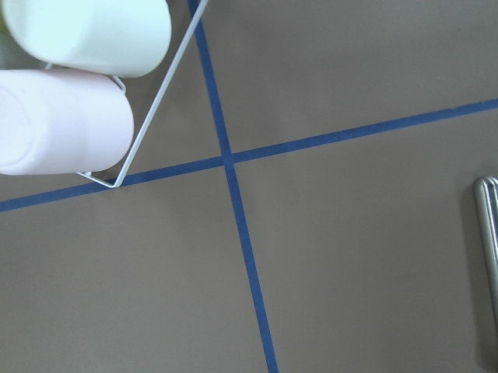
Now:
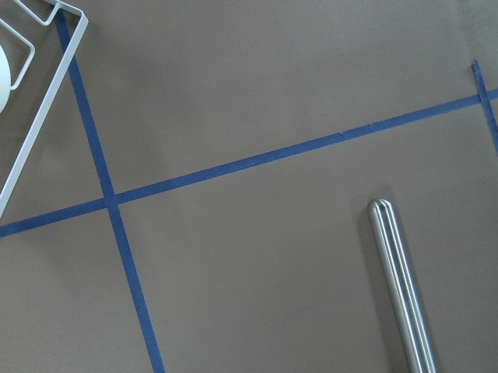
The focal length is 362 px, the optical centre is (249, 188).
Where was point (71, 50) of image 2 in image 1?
[199, 12]
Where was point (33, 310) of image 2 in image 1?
[153, 254]
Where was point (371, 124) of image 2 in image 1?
[483, 102]
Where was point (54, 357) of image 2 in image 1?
[169, 298]
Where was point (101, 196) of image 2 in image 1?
[219, 154]
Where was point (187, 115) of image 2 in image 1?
[304, 82]
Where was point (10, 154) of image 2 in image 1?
[140, 109]
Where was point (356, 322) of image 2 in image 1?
[451, 295]
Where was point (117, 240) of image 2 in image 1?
[232, 196]
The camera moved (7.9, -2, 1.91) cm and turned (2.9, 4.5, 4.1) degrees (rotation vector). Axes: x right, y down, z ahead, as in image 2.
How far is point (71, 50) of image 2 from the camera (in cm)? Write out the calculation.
Match in image 1: (199, 12)
Lens distortion: small
Corrected for the turn = (199, 12) rotated by (-2.9, -4.5, -4.1) degrees = (159, 37)
Parallax in x = 159 - 71 = 88 px
Pixels from centre = 159 - 249 = -90 px
Depth = (focal length * move right - pixels from centre * move ahead) / parallax = (362 * 7.9 - (-90) * 1.91) / 88 = (2859.8 - (-171.9)) / 88 = 3031.7 / 88 = 34.5 cm
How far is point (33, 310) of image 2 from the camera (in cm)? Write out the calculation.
Match in image 1: (153, 254)
Lens distortion: small
Corrected for the turn = (153, 254) rotated by (-2.9, -4.5, -4.1) degrees = (126, 283)
Parallax in x = 126 - 33 = 93 px
Pixels from centre = 126 - 249 = -123 px
Depth = (focal length * move right - pixels from centre * move ahead) / parallax = (362 * 7.9 - (-123) * 1.91) / 93 = (2859.8 - (-234.93)) / 93 = 3094.73 / 93 = 33.3 cm
